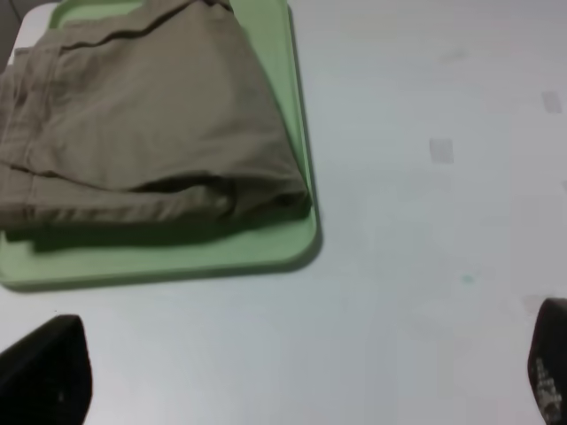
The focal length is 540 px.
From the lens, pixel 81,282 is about 0.41 metres away.
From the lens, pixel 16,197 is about 0.40 metres away.
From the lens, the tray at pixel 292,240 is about 0.43 metres away.
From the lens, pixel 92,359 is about 0.38 metres away.
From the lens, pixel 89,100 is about 0.48 metres away.
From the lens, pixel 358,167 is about 0.48 metres away.
